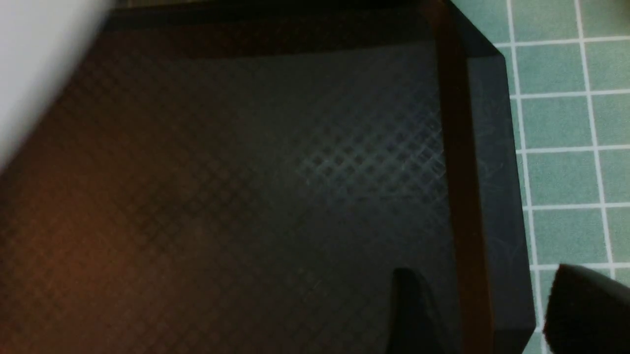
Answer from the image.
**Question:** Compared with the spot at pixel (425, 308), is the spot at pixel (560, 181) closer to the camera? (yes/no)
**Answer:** No

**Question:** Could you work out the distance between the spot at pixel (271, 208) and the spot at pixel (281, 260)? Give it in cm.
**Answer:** Approx. 3.7 centimetres

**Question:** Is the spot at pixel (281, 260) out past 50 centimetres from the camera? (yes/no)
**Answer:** No

